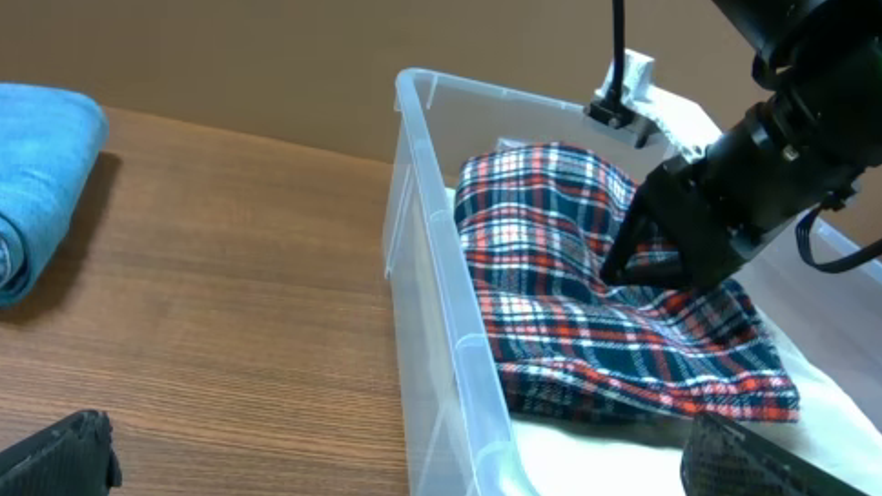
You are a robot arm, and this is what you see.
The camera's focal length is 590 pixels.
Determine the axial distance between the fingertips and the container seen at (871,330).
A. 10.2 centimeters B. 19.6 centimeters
B.
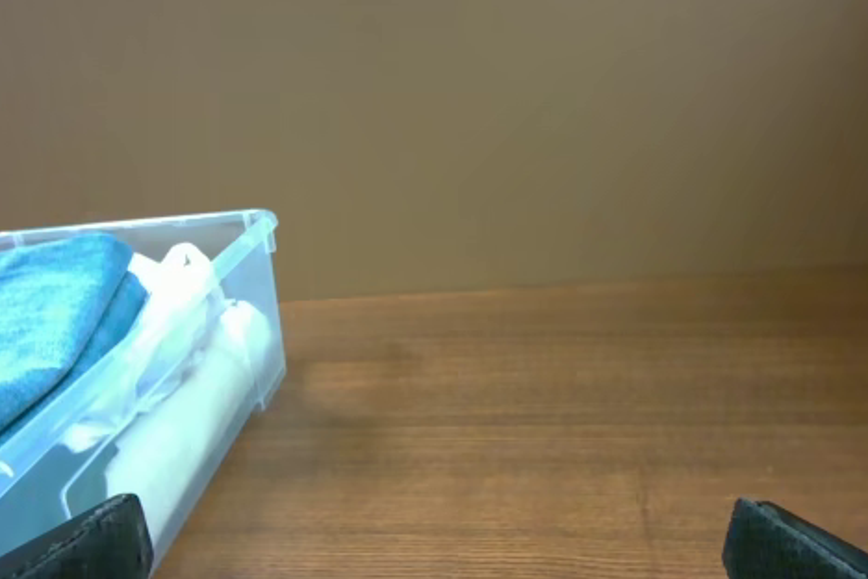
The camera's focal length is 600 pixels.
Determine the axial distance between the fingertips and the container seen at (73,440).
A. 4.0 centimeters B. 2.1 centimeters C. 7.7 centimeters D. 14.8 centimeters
D.
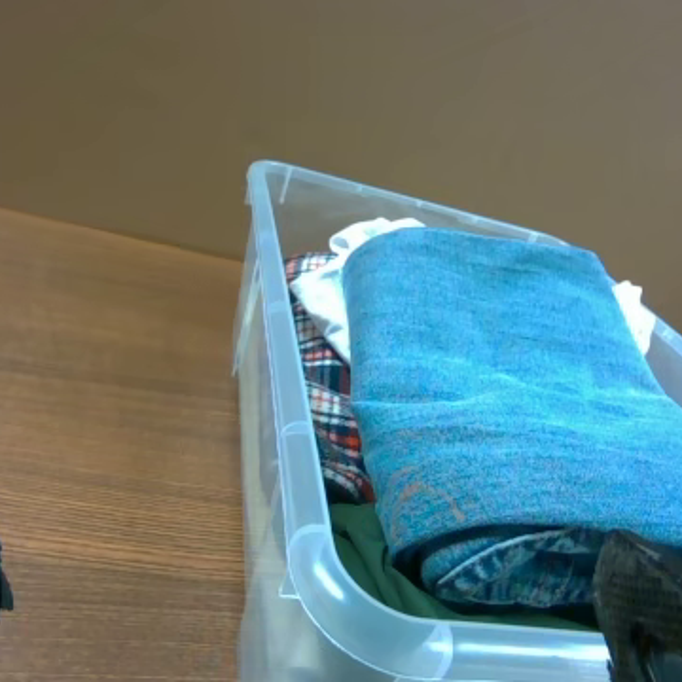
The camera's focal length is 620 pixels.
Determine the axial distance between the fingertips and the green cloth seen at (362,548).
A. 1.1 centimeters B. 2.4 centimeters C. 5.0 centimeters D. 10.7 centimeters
D.
